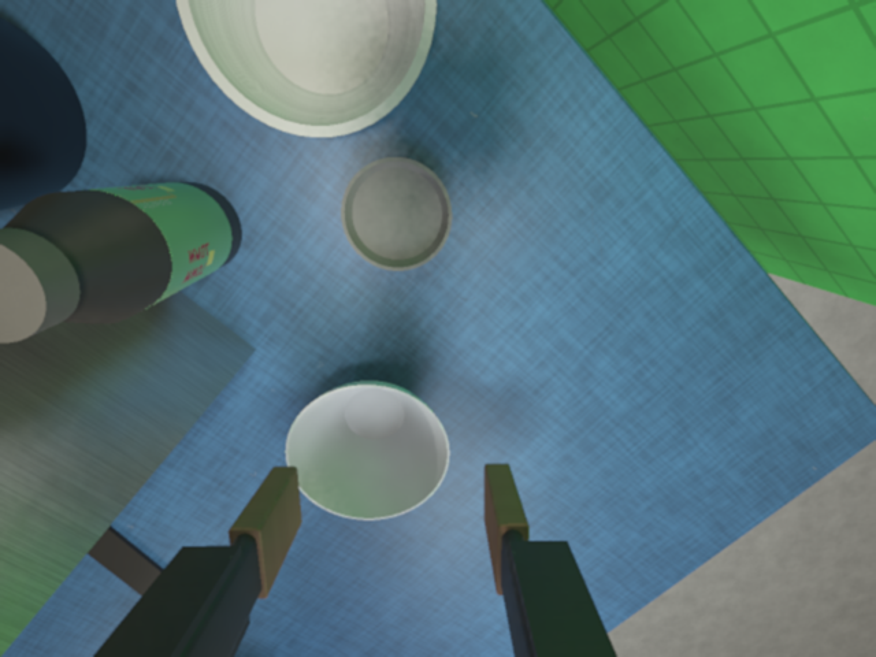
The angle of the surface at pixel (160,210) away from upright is 0 deg.
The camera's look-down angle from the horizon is 69 deg.
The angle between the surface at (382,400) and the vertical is 90 deg.
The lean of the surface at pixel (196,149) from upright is 90 deg.
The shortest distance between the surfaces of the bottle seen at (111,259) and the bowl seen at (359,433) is 8 centimetres.
